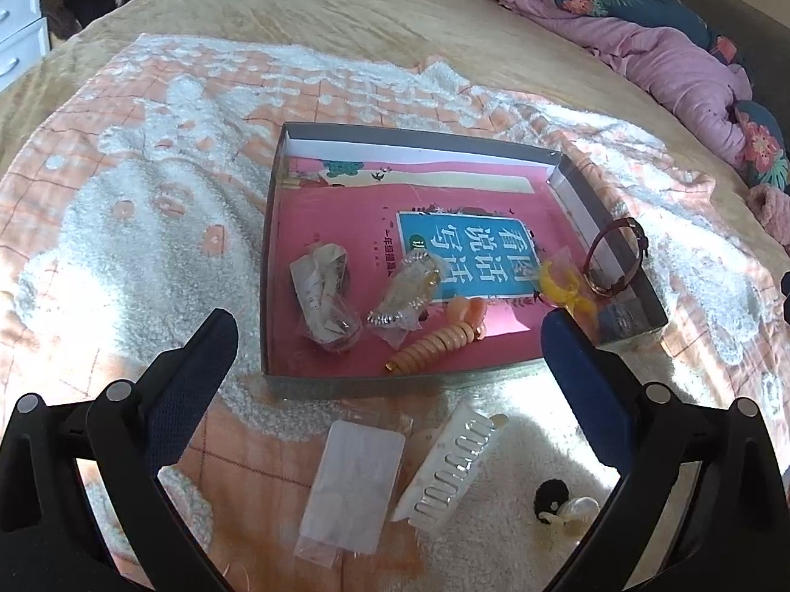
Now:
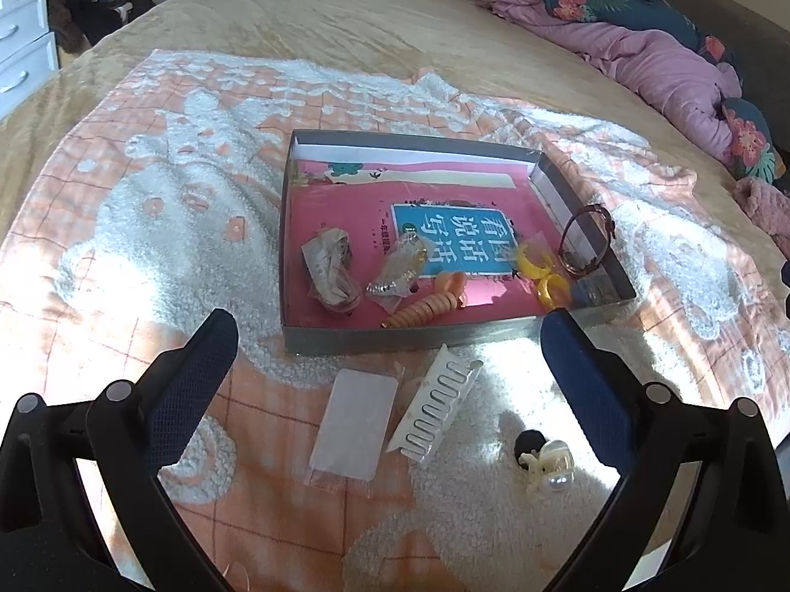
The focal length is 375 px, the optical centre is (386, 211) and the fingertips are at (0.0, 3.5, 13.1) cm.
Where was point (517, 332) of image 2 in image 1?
[541, 367]
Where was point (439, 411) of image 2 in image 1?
[454, 477]
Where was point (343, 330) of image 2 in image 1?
[338, 377]
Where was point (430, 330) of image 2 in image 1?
[443, 376]
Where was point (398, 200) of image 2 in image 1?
[404, 207]
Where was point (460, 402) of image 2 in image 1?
[479, 466]
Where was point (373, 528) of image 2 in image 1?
out of view
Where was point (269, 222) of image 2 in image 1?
[252, 231]
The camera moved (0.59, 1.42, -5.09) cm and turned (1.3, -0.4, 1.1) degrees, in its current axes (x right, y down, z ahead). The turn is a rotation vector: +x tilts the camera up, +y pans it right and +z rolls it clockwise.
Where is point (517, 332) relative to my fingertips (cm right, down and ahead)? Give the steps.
In image 1: (541, 367)
Lens distortion: too large to triangulate
Depth by eye ~ 26.1 cm
Right of the camera ~ 9.9 cm
Down from the camera ~ 9.1 cm
From the fingertips = (right, down, depth) - fingertips = (9.9, 9.1, 26.1) - (0.0, 3.5, 13.1) = (9.9, 5.6, 13.0) cm
If I closed now, would that point be between the fingertips? no
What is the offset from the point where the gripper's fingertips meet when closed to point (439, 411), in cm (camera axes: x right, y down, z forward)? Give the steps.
In image 1: (454, 477)
Lens distortion: too large to triangulate
Depth by eye ~ 19.1 cm
Right of the camera ~ 3.0 cm
Down from the camera ~ 11.4 cm
From the fingertips = (right, down, depth) - fingertips = (3.0, 11.4, 19.1) - (0.0, 3.5, 13.1) = (3.0, 7.9, 6.0) cm
If I closed now, would that point be between the fingertips? no
